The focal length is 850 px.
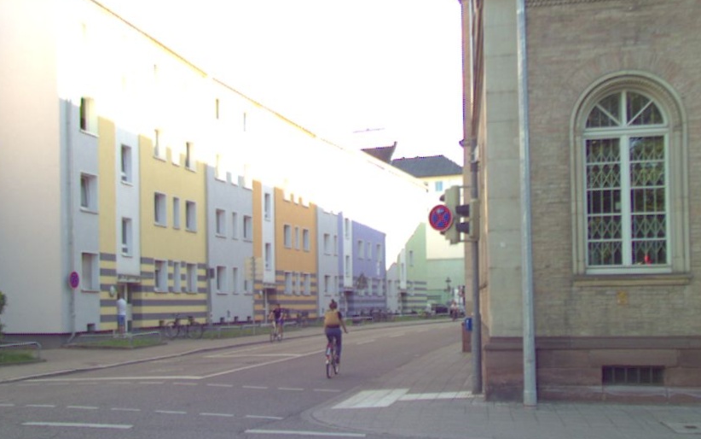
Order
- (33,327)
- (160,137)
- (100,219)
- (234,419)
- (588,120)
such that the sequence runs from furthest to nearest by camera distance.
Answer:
(160,137) → (100,219) → (33,327) → (588,120) → (234,419)

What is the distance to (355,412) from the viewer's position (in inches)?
484

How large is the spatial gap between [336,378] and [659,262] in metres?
8.06

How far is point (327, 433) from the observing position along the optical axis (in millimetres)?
10146

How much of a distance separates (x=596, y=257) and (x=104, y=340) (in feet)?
72.3

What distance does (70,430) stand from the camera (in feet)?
32.5

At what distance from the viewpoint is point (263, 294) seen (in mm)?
48091

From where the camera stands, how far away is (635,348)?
12.3 metres

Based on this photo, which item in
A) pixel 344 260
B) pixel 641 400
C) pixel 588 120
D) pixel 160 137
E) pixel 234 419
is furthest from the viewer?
pixel 344 260

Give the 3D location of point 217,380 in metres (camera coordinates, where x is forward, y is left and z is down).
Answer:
(17.96, 2.88, 3.36)

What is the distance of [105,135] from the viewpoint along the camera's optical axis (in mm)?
31231

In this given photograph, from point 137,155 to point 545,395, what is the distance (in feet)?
81.6

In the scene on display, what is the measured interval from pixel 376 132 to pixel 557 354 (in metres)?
25.6

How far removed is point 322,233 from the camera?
57.3 metres

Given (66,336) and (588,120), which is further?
(66,336)

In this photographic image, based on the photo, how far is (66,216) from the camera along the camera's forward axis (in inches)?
1114

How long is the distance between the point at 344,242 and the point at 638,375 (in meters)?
49.3

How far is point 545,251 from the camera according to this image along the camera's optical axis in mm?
12649

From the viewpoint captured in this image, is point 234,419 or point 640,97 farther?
point 640,97

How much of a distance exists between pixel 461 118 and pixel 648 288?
44.4 feet

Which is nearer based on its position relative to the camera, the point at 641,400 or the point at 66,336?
the point at 641,400

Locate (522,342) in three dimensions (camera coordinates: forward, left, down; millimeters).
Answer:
(12509, -2456, 1743)

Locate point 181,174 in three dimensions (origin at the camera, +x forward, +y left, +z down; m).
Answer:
(37.88, 7.64, -1.97)
